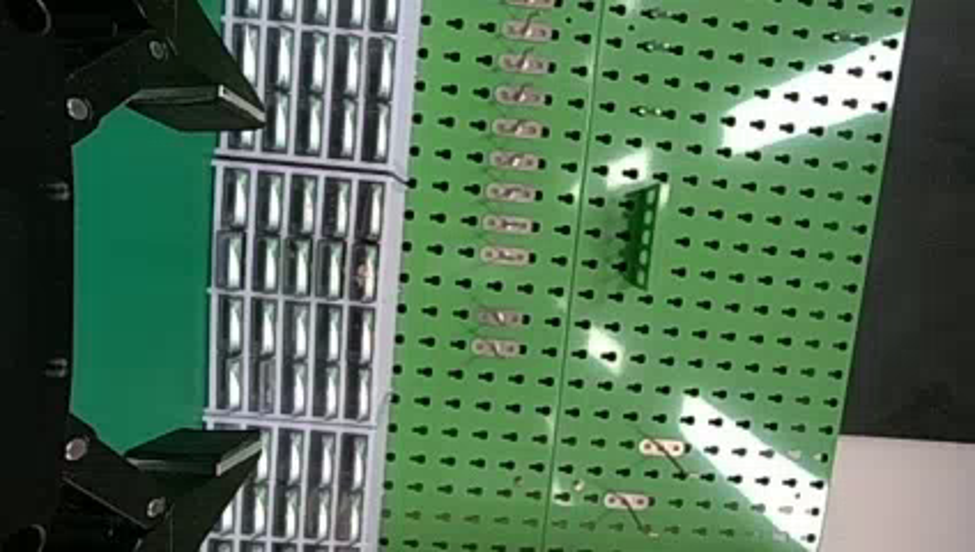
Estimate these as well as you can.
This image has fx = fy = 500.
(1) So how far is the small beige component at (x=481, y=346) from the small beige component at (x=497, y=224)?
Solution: It's about 7.8 in.
